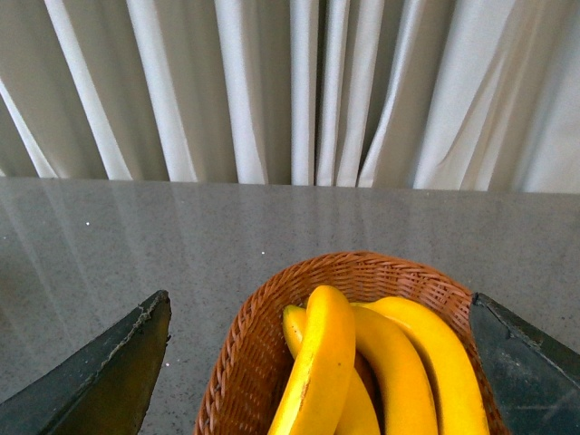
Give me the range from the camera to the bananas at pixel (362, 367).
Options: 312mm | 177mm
312mm
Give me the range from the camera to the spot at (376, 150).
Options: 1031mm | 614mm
614mm
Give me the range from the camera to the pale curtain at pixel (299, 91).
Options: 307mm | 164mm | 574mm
574mm
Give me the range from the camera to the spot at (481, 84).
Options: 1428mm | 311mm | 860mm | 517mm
517mm
